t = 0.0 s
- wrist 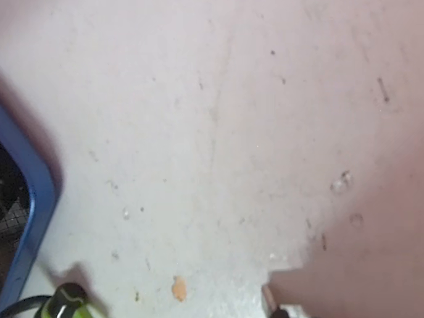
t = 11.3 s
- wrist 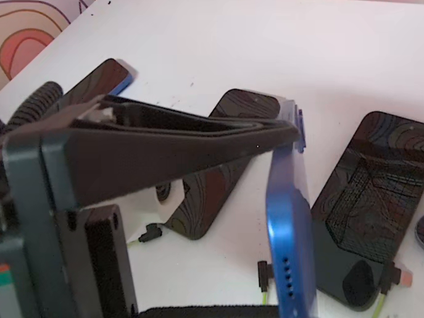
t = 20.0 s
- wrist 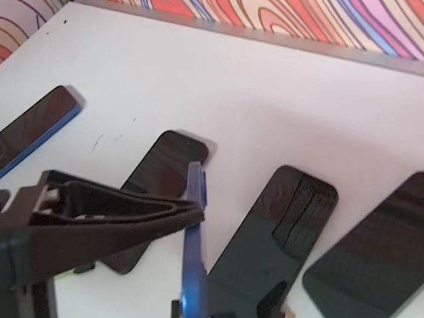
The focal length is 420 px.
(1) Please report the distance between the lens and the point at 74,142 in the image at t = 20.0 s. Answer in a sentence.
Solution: The point at 74,142 in the image at t = 20.0 s sits about 0.581 meters away.
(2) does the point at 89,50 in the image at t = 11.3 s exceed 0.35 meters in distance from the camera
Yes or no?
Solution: yes
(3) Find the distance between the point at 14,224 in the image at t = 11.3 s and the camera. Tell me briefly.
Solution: Around 0.133 meters.
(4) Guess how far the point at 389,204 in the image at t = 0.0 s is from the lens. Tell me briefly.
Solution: 0.085 meters from the camera.
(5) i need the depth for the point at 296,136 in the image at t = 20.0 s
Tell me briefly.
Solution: Depth: 0.447 meters.
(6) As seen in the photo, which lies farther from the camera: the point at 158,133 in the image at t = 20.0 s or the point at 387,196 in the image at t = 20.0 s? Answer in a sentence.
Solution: That's the point at 158,133 in the image at t = 20.0 s.
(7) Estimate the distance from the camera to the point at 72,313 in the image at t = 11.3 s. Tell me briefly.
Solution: Approximately 0.135 meters.
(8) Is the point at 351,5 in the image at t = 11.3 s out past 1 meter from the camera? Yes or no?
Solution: no
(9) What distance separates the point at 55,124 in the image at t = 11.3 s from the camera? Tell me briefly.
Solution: Depth: 0.129 meters.
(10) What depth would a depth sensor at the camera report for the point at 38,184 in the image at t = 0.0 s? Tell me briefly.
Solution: I'd say 0.153 meters.
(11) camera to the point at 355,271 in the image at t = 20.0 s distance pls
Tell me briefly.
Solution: The depth is 0.340 meters.
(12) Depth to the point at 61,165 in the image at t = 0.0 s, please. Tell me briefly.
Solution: Roughly 0.154 meters.
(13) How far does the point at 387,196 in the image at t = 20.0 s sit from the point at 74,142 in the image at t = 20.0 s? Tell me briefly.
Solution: 0.398 meters
